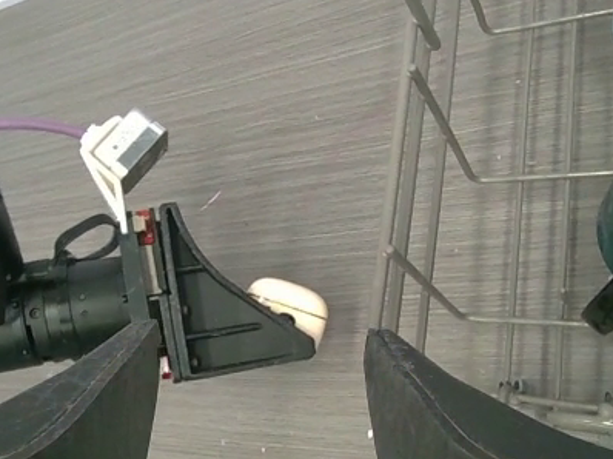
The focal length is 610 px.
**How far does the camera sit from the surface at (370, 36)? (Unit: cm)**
Approximately 50.4 centimeters.

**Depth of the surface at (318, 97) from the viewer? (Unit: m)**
The camera is 0.506 meters from the surface at (318, 97).

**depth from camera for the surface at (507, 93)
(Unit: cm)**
Depth: 43.3 centimeters.

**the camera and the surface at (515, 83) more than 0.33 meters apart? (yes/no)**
yes

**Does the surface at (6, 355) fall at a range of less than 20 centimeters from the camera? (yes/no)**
no

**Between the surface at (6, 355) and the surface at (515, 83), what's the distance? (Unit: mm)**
It's about 369 millimeters.

